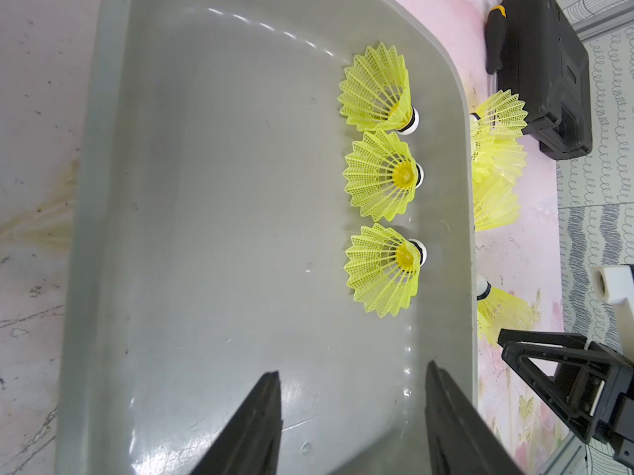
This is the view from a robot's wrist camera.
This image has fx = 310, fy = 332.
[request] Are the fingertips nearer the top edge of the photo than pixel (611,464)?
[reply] yes
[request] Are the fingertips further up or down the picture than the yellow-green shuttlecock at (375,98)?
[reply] down
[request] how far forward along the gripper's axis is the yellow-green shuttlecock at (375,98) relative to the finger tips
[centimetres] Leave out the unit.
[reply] 20.5
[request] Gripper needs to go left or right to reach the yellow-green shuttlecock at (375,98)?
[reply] right
